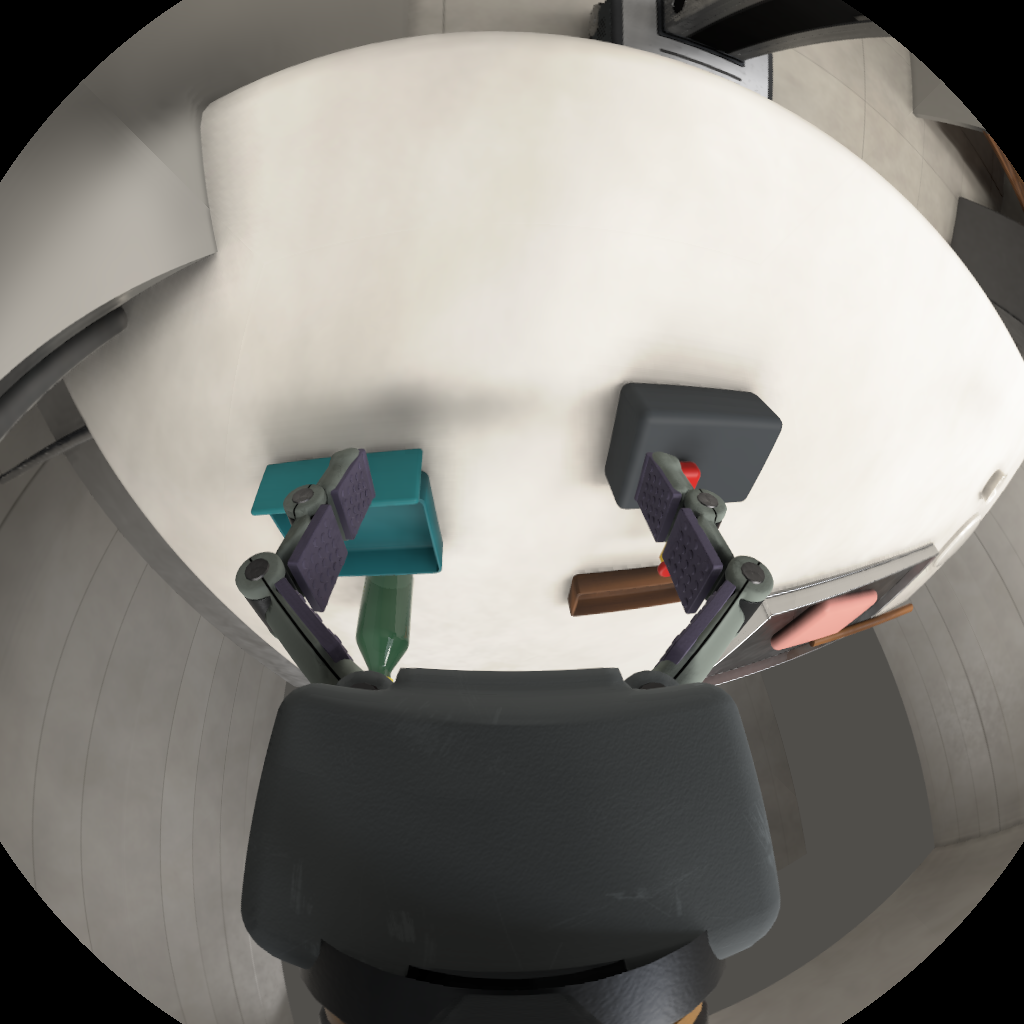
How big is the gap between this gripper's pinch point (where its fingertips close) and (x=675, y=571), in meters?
0.072

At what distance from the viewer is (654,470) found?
0.414 ft

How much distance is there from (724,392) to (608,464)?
0.368 feet

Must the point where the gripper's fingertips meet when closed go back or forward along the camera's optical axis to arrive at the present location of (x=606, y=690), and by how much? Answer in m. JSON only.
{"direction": "back", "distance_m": 0.087}

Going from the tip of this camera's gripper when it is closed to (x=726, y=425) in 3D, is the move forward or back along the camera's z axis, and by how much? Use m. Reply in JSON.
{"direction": "forward", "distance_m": 0.080}

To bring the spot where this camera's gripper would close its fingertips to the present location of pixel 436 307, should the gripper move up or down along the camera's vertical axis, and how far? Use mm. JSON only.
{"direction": "up", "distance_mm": 109}

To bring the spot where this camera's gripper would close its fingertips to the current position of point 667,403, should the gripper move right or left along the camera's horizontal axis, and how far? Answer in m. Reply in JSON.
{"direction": "right", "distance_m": 0.106}

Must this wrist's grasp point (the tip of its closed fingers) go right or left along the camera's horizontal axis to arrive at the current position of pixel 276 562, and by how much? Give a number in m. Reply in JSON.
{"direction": "left", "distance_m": 0.060}

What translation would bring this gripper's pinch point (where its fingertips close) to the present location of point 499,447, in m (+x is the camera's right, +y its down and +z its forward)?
(-0.007, -0.034, 0.143)

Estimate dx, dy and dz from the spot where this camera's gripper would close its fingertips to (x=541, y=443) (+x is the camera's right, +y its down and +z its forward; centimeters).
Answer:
(2.5, -3.8, 14.3)

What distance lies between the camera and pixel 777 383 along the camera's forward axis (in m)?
0.247

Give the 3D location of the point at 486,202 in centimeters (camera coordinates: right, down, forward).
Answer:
(-1.4, -17.1, 15.2)

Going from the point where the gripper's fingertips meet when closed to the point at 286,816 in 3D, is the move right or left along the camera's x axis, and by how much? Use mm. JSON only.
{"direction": "left", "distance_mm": 27}

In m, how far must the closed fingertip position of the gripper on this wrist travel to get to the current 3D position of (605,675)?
0.096

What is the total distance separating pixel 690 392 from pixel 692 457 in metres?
0.048

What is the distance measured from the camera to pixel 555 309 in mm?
205

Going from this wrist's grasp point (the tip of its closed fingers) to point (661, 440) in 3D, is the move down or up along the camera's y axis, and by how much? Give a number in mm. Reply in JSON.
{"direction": "up", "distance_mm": 31}

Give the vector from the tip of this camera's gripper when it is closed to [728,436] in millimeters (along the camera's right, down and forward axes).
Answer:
(156, -38, 86)

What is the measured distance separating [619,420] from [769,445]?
0.408 feet

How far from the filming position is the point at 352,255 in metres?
0.164
